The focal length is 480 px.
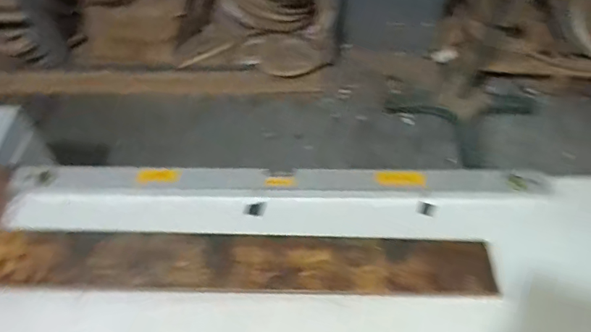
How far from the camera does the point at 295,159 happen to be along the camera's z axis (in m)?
2.02

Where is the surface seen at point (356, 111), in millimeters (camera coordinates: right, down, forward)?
(261, -233, 2031)

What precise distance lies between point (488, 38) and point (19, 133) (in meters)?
1.84

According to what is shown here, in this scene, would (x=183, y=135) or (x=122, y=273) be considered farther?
(x=183, y=135)

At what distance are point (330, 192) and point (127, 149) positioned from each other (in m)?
1.39

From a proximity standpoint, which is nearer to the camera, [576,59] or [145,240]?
[145,240]

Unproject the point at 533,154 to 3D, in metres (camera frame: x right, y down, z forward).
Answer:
(1.063, -0.053, 2.127)

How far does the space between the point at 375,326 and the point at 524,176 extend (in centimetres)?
41.1

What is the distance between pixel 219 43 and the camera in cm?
228.5

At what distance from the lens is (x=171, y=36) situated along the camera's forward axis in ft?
7.50

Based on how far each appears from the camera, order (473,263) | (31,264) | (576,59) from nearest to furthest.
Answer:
(31,264) < (473,263) < (576,59)

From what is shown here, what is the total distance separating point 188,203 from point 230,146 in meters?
1.28

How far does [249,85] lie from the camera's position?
7.500 feet

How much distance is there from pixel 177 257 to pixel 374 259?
324 millimetres

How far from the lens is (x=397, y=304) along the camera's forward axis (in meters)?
0.75

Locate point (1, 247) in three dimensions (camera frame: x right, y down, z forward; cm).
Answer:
(-46.4, 12.8, 75.7)

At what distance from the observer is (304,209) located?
0.89 m

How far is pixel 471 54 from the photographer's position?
212.5 centimetres

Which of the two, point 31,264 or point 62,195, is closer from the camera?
point 31,264

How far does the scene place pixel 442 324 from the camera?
2.409ft

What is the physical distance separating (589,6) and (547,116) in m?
0.47

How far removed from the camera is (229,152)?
213.0 cm

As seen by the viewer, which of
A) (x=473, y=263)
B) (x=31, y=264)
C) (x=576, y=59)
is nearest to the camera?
(x=31, y=264)
